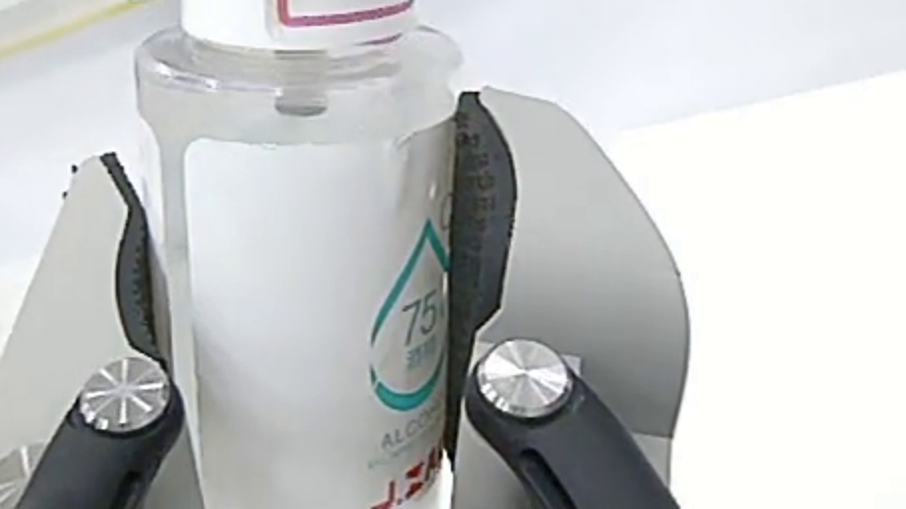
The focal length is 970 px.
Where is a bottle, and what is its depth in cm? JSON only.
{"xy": [294, 104], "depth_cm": 9.7}
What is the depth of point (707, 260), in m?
0.341
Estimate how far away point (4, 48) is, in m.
3.674
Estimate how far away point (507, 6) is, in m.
2.082
